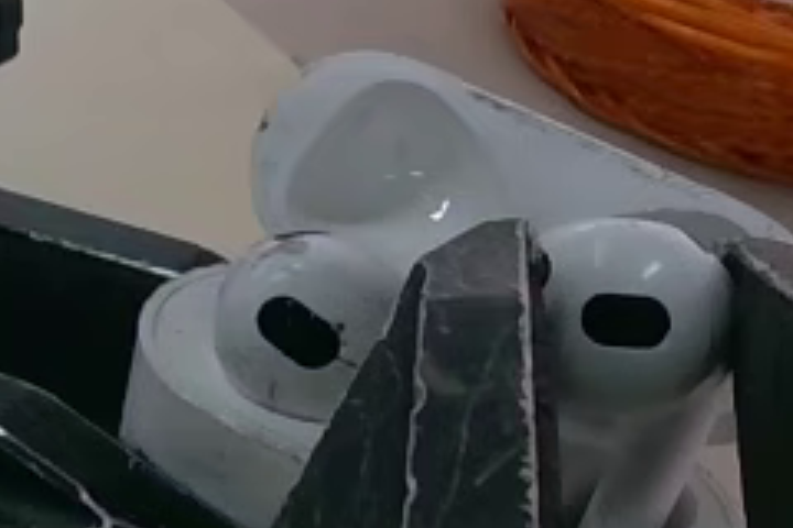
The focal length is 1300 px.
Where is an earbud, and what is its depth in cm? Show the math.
Position in the image: (302, 308)
Edge pixels: (254, 401), (336, 239)
Apparent size = √((336 - 254)² + (401 - 239)²) = 182 px
Physical size ≈ 1.4 cm
Distance from the camera = focal length × physical size / apparent size = 1300 × 1.4 / 182 = 10.0 cm
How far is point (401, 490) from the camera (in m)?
0.066
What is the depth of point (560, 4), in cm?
45.6
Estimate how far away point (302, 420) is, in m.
0.101
